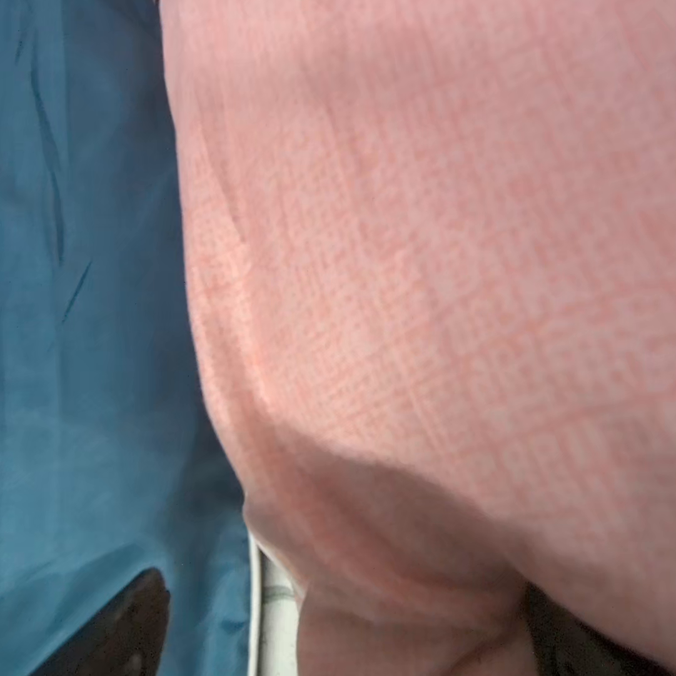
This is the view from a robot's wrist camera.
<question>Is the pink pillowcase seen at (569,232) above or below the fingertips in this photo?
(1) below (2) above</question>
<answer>2</answer>
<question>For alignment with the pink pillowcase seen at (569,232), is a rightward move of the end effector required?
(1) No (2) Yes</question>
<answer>2</answer>
